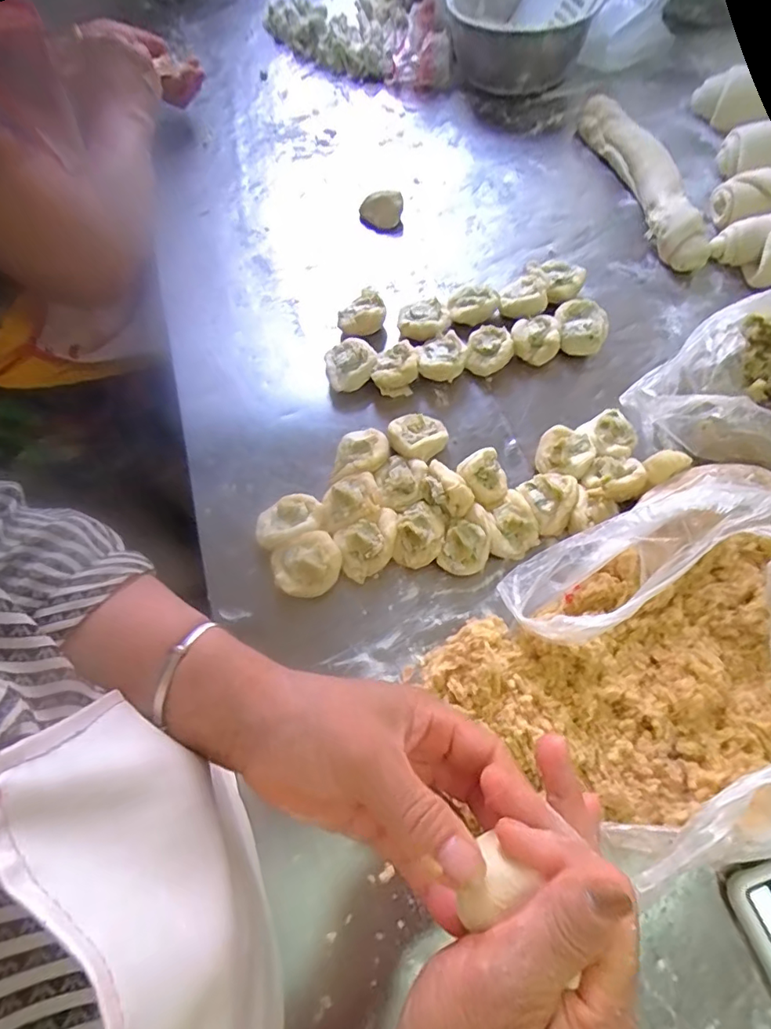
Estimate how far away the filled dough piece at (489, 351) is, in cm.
49.0
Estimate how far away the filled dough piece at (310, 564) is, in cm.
40.1
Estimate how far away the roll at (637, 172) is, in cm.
57.7
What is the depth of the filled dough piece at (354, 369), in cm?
48.6
